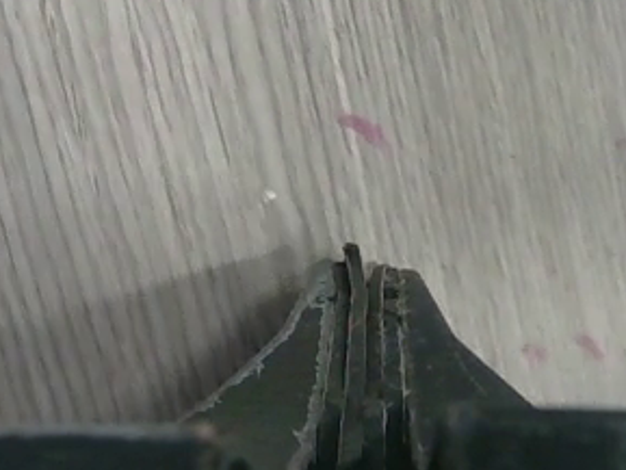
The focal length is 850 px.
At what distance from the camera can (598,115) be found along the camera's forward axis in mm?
185

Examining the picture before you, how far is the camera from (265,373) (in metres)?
0.09

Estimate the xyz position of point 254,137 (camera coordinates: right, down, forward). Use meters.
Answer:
(-0.010, -0.018, 0.155)

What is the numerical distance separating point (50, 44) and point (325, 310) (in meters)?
0.07

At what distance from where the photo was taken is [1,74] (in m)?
0.14

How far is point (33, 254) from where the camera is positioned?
14.3cm

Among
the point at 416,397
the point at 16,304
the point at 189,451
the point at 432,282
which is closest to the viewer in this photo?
the point at 189,451

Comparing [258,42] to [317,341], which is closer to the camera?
[317,341]

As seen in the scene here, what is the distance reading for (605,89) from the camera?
18.5 cm

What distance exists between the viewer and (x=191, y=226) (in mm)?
152

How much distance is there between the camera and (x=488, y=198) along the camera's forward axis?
0.17 meters

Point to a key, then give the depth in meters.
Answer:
(347, 306), 0.118 meters

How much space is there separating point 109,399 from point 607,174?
115mm

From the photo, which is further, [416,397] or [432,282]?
[432,282]

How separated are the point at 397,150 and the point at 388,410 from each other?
9.1 cm

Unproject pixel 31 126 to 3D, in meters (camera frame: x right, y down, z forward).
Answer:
(-0.045, -0.018, 0.141)

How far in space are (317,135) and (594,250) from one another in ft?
0.23

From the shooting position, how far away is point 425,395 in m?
0.09
